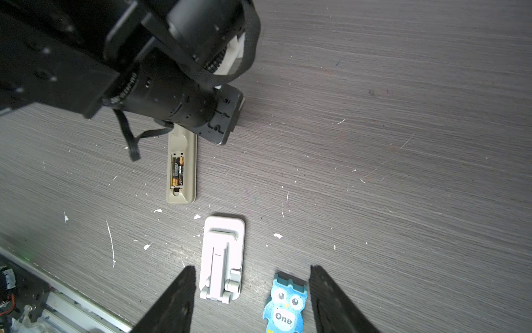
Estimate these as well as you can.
Query: How far in front of the tool tip does the remote control at 181,190 sit along the approach axis, ignoring sideways offset?
Result: Roughly 0.195m.
Query: How far in front of the tool tip does the white ribbed stand at 223,257 sit along the approach axis, ignoring sideways offset?
Result: Roughly 0.128m.
Query: What side-to-side motion aligns the claw with the white ribbed stand at 223,257?
Result: Close to 0.043m to the left.
Query: In this picture, the remote control at 181,190 is left of the gripper or right?
Result: Hmm, left.
